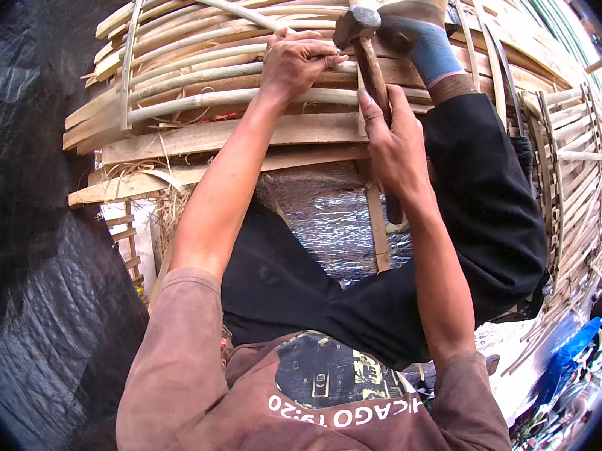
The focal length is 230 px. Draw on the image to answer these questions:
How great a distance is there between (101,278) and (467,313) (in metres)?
0.764

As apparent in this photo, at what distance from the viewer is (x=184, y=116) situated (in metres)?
0.362

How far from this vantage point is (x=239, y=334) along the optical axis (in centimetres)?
40.1

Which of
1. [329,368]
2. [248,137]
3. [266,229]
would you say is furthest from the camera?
[266,229]

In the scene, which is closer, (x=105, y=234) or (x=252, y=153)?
(x=252, y=153)

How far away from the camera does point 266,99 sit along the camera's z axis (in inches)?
10.39

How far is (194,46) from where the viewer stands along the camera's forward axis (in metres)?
0.296

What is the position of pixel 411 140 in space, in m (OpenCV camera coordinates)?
(0.113, -0.086, 0.205)

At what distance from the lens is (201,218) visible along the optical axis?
9.51 inches

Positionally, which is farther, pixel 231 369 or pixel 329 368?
pixel 231 369

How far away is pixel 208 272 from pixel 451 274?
27.2 cm

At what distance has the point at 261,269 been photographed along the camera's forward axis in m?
0.431

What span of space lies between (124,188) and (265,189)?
12.80 inches

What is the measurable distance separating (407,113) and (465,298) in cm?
22.9

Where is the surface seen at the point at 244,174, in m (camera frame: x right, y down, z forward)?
(-0.065, -0.059, 0.258)

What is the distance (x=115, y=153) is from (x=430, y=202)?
60.4 centimetres

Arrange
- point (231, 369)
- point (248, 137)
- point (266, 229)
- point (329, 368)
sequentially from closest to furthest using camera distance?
1. point (248, 137)
2. point (329, 368)
3. point (231, 369)
4. point (266, 229)

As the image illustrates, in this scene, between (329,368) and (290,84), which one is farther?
(329,368)

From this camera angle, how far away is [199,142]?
36.6 centimetres

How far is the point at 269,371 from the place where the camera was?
0.955 ft

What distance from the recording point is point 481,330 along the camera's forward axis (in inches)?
18.34

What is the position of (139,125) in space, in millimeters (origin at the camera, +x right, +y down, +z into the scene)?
(-335, -208, 360)

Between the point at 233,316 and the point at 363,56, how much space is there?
0.464 m
